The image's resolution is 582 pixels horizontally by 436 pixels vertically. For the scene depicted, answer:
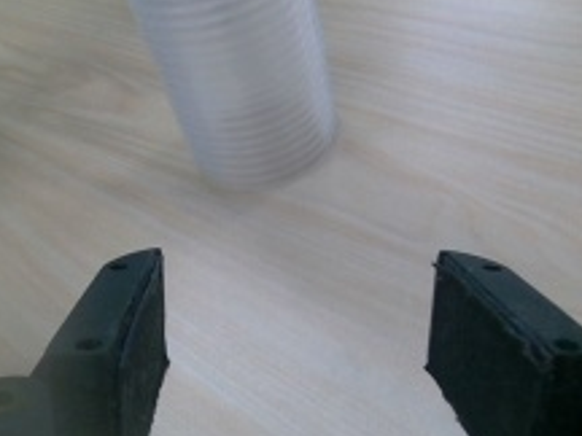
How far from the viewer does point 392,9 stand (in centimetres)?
34.4

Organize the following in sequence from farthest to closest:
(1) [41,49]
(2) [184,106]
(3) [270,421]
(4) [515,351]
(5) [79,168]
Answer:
1. (1) [41,49]
2. (5) [79,168]
3. (2) [184,106]
4. (3) [270,421]
5. (4) [515,351]

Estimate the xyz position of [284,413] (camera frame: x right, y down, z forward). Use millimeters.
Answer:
(-2, 63, 185)

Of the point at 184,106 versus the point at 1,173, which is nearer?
the point at 184,106

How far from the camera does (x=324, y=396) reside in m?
0.187

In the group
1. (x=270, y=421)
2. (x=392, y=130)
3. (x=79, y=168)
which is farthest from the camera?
(x=79, y=168)

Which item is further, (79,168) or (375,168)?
(79,168)

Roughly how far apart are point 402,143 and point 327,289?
8.3cm

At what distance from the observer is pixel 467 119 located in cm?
26.6

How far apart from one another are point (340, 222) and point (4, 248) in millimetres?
161

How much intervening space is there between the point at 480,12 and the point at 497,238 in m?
0.158

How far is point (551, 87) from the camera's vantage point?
269 mm

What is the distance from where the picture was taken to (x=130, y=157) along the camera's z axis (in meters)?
0.299

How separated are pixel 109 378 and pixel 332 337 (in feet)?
0.455

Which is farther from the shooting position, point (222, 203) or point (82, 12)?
point (82, 12)

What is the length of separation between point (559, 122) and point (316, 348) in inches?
5.57

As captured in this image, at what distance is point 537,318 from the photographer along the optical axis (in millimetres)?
80

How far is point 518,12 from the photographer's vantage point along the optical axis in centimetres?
31.5

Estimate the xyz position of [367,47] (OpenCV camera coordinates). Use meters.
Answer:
(0.040, -0.091, 0.323)

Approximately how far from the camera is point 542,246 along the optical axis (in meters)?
0.211

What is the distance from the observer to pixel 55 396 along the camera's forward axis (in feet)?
0.226

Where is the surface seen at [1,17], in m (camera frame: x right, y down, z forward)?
(-0.238, -0.165, 0.474)

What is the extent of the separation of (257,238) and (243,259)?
12 mm
